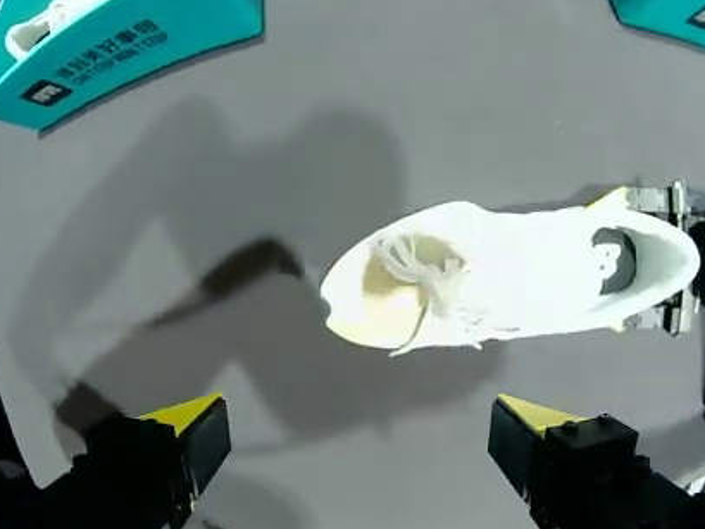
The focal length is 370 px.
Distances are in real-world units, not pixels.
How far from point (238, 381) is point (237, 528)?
21.9 cm

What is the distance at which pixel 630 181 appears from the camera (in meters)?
0.28

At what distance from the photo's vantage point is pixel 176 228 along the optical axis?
336 millimetres

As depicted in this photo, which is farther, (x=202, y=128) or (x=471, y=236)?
(x=202, y=128)

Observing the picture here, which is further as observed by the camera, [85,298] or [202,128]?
[85,298]

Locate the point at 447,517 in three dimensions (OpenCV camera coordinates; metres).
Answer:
(0.101, 0.280, 0.322)

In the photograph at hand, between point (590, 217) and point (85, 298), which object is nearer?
point (590, 217)

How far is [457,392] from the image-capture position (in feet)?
1.03

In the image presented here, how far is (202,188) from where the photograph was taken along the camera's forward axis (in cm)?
33.0

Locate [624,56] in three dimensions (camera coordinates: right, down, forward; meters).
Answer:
(0.291, -0.230, 0.264)

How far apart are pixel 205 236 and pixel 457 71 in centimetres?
28.3

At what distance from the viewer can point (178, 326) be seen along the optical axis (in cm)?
34.3

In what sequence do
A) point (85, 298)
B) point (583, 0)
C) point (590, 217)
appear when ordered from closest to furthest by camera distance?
point (590, 217) < point (583, 0) < point (85, 298)

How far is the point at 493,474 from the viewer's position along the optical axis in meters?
0.31

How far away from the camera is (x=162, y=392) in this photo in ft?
1.16

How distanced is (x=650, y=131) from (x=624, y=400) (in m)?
0.29

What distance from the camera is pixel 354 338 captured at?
0.859ft

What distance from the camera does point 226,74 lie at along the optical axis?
32.0 centimetres

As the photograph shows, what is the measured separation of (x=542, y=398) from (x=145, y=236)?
0.43 metres

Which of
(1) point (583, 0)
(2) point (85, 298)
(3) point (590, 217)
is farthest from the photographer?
(2) point (85, 298)

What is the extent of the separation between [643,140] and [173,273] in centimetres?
50.4

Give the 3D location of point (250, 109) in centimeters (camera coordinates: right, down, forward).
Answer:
(-9.9, -14.8, 31.9)

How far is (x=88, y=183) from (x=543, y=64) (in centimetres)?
51.7
